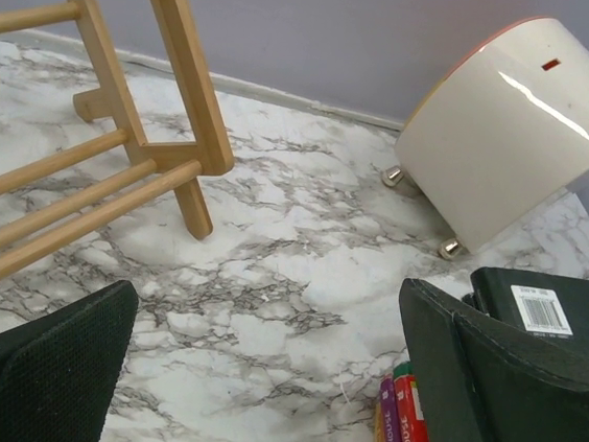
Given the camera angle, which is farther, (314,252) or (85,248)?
(314,252)

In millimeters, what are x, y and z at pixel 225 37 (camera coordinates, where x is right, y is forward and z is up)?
(-92, 599, 242)

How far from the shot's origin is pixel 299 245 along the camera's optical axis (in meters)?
0.515

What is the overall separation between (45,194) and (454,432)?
0.431 metres

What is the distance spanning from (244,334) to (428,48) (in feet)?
1.576

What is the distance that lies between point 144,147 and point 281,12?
269 mm

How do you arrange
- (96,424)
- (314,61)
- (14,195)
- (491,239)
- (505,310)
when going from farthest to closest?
(314,61) > (491,239) > (14,195) > (505,310) > (96,424)

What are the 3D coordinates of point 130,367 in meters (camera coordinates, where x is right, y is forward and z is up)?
(-0.136, 0.367, -0.120)

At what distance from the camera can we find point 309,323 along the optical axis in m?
0.459

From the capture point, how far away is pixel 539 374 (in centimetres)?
7.1

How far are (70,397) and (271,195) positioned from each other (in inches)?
17.59

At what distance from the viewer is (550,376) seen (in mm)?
69

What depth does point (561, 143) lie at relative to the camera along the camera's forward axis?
44.1cm

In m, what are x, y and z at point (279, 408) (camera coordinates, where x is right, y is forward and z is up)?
(-0.013, 0.396, -0.166)

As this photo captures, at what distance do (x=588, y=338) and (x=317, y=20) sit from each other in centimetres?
48.2

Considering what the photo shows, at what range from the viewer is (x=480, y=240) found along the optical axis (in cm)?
52.7

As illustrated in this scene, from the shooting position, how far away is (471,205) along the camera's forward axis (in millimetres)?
515

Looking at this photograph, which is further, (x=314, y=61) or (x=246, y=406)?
(x=314, y=61)

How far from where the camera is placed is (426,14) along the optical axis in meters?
0.603

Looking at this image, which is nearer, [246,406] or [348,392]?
[246,406]

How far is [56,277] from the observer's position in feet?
1.268

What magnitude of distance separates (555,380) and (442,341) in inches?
1.68

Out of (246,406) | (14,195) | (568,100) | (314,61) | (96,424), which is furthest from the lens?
(314,61)
